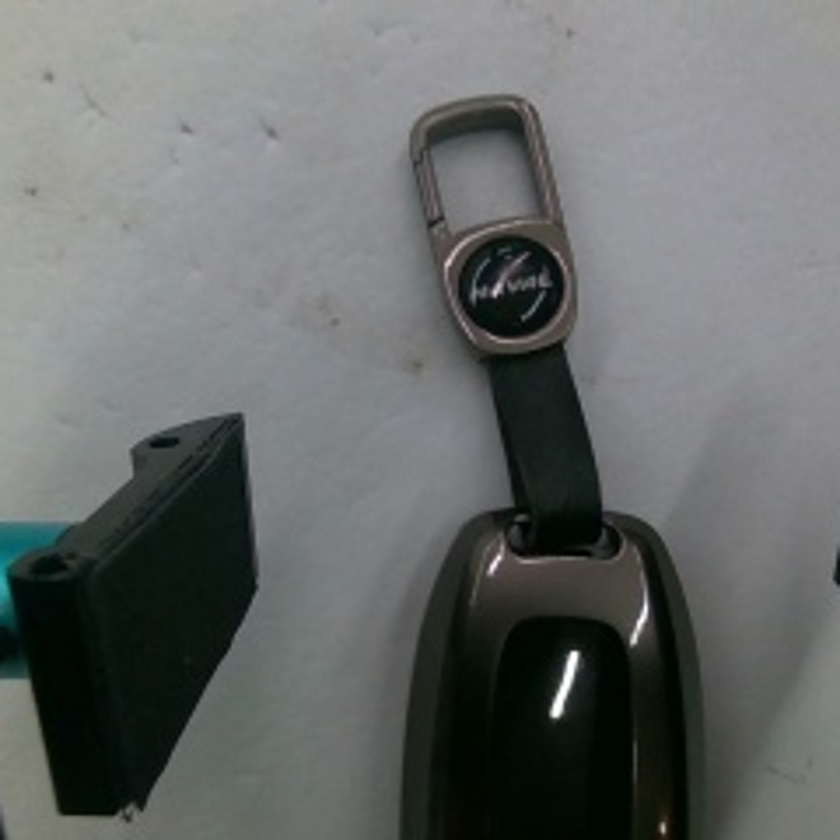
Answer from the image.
Q: Determine the physical width of the carabiner.
A: 0.021 m
Q: Need depth of the keychain from the camera.
A: 0.087 m
